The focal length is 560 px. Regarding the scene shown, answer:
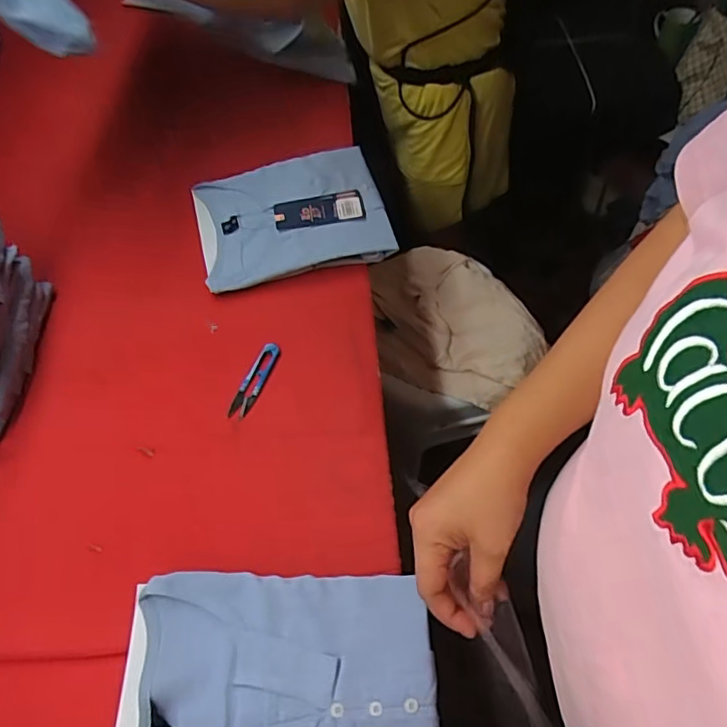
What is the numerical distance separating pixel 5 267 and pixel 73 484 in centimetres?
25.5

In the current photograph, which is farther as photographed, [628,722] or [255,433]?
[255,433]

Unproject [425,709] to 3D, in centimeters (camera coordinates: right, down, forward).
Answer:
(4.9, 27.0, 43.8)

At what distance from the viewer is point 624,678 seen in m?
0.292

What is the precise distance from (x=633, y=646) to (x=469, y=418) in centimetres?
64.0

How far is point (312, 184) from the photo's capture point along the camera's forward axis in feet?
2.637

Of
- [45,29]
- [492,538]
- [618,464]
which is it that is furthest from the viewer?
[45,29]

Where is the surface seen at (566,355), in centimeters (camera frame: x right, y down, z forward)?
(15.8, -0.6, 43.8)

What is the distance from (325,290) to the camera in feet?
2.378

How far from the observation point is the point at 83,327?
0.715m

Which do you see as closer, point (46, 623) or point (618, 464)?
point (618, 464)

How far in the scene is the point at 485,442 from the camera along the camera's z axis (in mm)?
439

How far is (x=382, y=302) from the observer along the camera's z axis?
3.210 feet

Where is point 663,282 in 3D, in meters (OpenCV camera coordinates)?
(0.148, -0.040, 0.276)

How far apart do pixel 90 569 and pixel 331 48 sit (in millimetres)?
894

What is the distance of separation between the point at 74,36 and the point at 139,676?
625 mm

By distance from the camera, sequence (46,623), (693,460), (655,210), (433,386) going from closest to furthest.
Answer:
(693,460)
(46,623)
(433,386)
(655,210)

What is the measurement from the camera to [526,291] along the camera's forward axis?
2020mm

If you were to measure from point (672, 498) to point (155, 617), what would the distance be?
0.427 meters

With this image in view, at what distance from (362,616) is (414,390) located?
45.4cm

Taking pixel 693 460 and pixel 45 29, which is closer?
pixel 693 460

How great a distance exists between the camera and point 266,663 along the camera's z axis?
0.463m

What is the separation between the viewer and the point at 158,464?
1.969ft
